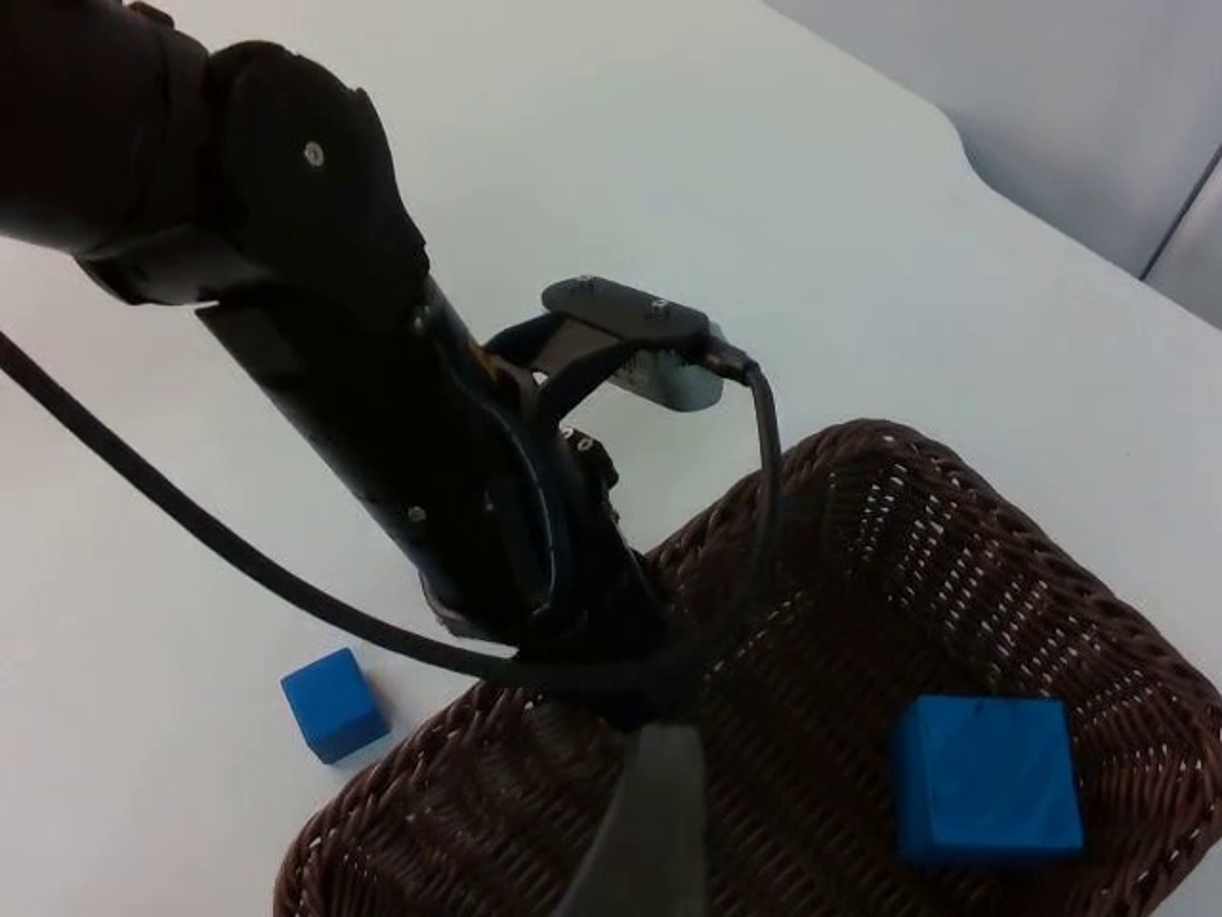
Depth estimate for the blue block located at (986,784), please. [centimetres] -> approx. 39.1 centimetres
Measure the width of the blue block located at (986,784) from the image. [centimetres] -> approx. 6.0 centimetres
